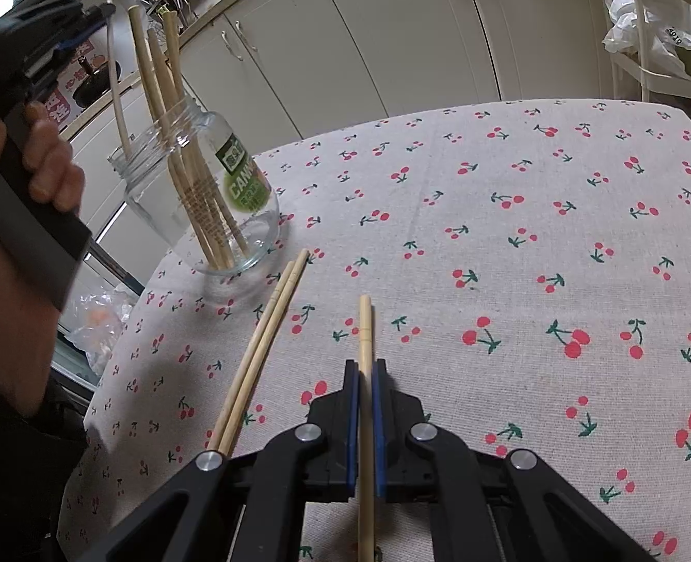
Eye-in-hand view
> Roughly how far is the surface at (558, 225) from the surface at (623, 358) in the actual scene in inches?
2.9 inches.
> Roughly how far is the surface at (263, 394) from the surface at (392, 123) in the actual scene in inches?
9.5 inches.
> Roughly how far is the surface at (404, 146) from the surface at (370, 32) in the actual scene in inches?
30.8 inches.
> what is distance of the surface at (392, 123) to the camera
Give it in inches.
10.2 inches.
